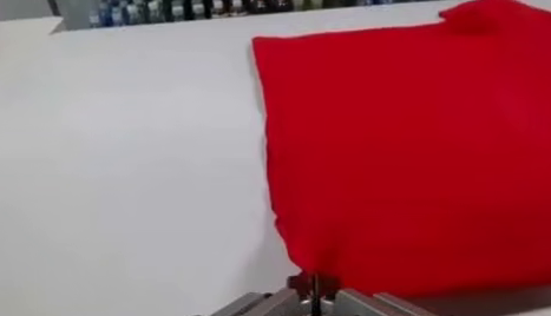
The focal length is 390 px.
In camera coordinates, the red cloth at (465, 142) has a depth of 15.0 inches.
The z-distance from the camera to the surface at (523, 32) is 21.9 inches.
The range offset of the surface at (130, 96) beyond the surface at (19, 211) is 5.9 inches.
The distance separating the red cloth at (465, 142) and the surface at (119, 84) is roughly 17.3 inches.
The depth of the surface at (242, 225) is 13.1 inches.
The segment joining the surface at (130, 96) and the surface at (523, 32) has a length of 21.8 inches.
